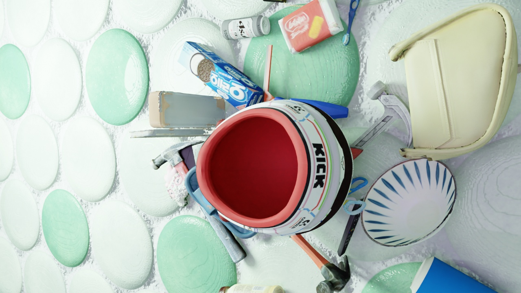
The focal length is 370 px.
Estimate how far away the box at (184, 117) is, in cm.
82.3
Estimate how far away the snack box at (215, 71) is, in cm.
85.5
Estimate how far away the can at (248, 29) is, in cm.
81.8
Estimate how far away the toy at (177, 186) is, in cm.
97.0
